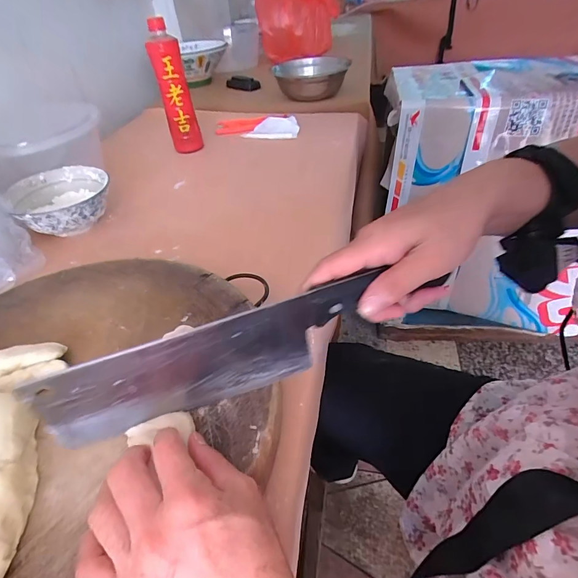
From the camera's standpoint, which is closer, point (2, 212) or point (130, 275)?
point (130, 275)

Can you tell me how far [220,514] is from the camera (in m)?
0.185

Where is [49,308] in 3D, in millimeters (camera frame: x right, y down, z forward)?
(-252, 20, 382)

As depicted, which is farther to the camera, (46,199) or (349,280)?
(46,199)

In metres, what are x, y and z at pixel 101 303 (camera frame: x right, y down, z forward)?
(-0.196, 0.015, 0.380)

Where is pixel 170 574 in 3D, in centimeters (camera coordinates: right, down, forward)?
(-5.7, 13.6, 17.3)

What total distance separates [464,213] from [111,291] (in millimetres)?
347

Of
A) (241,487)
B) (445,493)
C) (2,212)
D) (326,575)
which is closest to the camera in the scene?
(241,487)

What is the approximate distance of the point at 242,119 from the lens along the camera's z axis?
881 millimetres

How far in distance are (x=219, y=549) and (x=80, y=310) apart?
0.289 meters

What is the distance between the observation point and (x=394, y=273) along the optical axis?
0.766 feet

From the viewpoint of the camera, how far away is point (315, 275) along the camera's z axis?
24.7 centimetres

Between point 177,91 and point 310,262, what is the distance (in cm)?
58.2

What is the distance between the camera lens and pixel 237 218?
3.094 ft

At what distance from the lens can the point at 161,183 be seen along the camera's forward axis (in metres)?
0.821

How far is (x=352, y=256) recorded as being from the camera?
9.48 inches

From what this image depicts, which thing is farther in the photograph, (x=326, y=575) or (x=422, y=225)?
(x=326, y=575)

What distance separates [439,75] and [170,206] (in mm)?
732

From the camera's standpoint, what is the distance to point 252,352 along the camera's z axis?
25.7 centimetres

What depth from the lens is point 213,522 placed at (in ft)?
0.594

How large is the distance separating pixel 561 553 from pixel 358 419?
0.266 meters

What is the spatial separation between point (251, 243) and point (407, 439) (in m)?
0.681

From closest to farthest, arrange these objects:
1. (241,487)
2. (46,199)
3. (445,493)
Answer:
(241,487), (445,493), (46,199)
